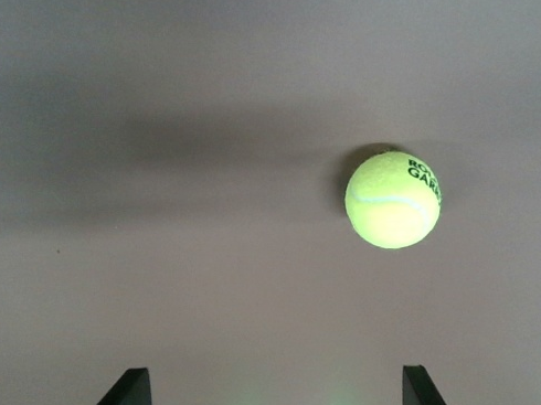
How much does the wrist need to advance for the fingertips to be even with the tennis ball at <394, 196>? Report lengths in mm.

120

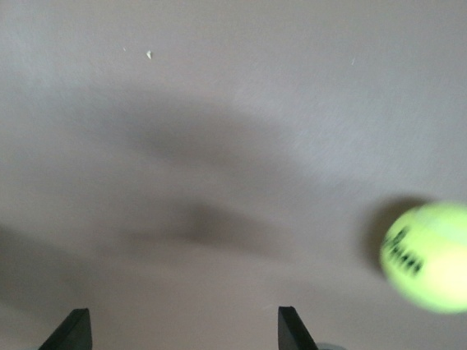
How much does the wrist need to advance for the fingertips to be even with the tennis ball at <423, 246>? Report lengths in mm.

27

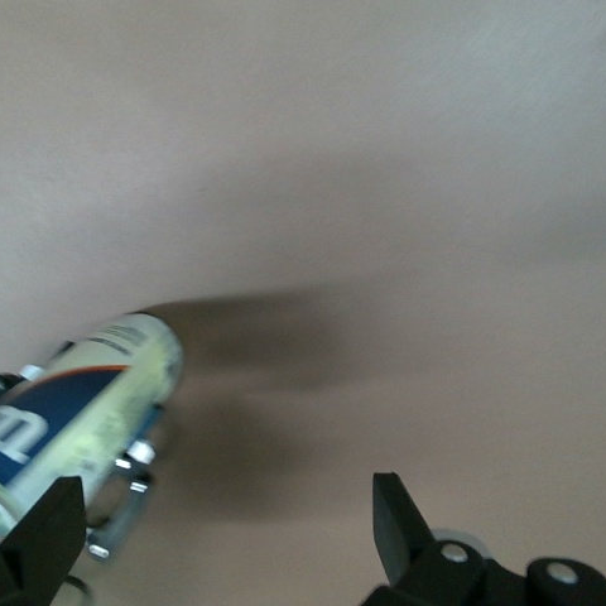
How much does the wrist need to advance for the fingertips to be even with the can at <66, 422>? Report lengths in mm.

94

